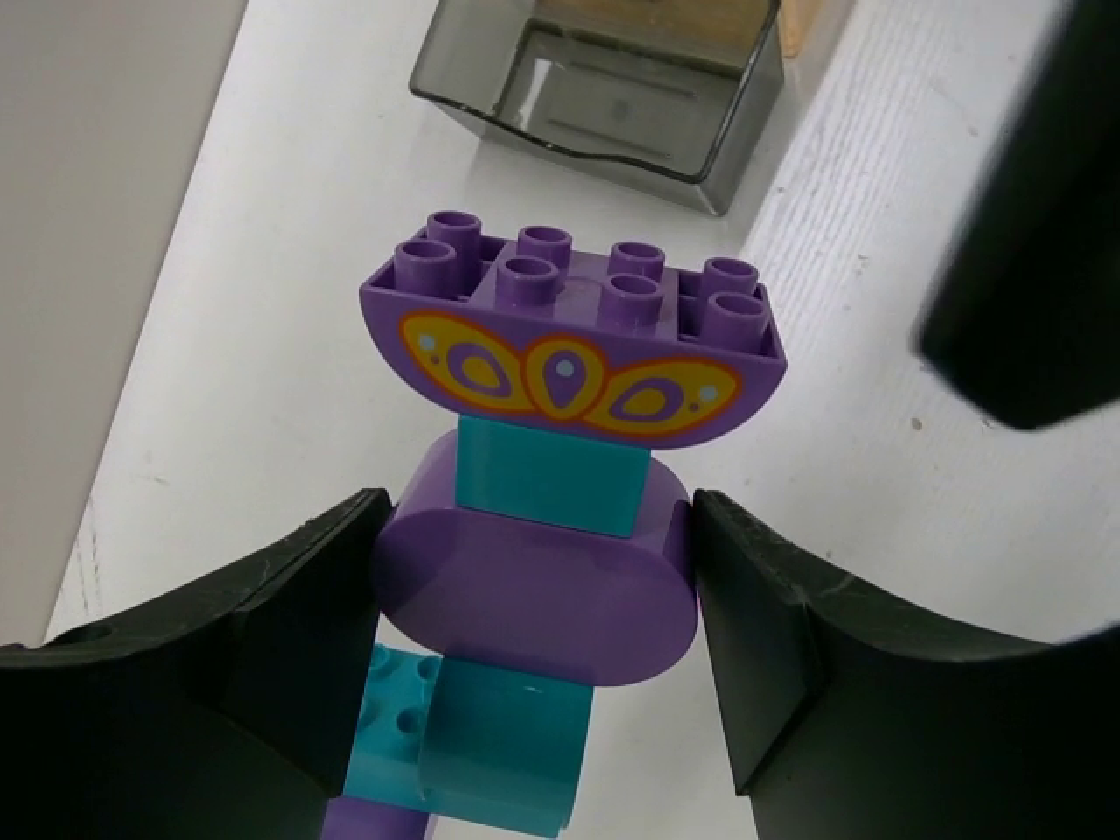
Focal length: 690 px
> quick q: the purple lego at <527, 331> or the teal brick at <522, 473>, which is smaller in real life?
teal brick
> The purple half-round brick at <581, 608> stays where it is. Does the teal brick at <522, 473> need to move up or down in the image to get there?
down
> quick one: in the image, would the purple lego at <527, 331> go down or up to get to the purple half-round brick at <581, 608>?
down
